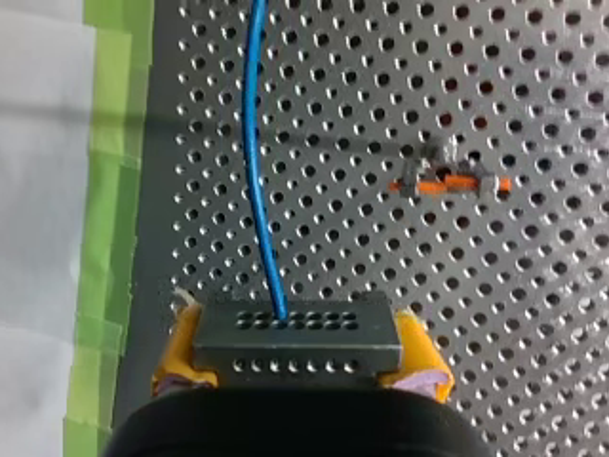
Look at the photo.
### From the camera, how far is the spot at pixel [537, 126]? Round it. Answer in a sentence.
The scene depth at the spot at pixel [537, 126] is 0.34 m.

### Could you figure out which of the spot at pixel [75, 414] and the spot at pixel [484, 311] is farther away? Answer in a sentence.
When the spot at pixel [75, 414] and the spot at pixel [484, 311] are compared by camera distance, the farther is the spot at pixel [75, 414].

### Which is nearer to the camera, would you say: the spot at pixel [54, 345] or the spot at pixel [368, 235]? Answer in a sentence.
In the comparison between the spot at pixel [54, 345] and the spot at pixel [368, 235], the closer to the camera is the spot at pixel [368, 235].

